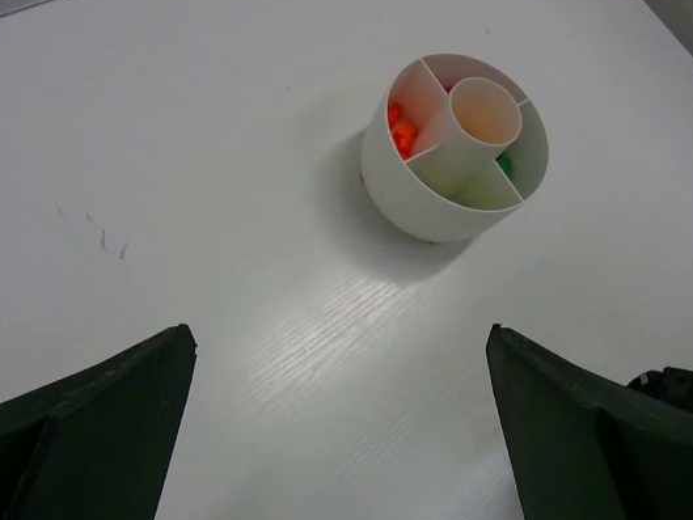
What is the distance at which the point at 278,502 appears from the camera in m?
0.370

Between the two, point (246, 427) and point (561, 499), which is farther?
point (246, 427)

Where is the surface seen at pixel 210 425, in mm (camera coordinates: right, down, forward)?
(-100, 122, 376)

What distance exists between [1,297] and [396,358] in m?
0.299

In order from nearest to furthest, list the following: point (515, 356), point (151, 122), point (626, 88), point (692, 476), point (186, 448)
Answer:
point (692, 476) → point (515, 356) → point (186, 448) → point (151, 122) → point (626, 88)

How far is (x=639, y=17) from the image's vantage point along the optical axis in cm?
68.4

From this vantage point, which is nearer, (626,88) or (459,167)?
(459,167)

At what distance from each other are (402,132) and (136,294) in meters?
0.260

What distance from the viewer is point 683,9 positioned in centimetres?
72.8

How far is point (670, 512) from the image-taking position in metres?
0.062

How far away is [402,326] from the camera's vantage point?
0.442m

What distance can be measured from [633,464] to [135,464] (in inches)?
3.86

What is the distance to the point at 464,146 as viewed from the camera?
15.40 inches

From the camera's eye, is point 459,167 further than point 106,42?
No

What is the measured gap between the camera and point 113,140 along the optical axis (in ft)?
1.410

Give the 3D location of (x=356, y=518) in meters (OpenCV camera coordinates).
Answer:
(0.008, 0.195, 0.380)

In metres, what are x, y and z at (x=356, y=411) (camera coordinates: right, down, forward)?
(0.009, 0.122, 0.407)

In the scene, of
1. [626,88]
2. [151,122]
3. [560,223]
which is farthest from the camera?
[626,88]

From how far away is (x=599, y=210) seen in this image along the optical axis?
1.800ft

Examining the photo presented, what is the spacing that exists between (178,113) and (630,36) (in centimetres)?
58.4

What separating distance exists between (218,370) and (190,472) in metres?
0.074

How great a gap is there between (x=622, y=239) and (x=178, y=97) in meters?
0.470

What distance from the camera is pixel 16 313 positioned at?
1.206ft
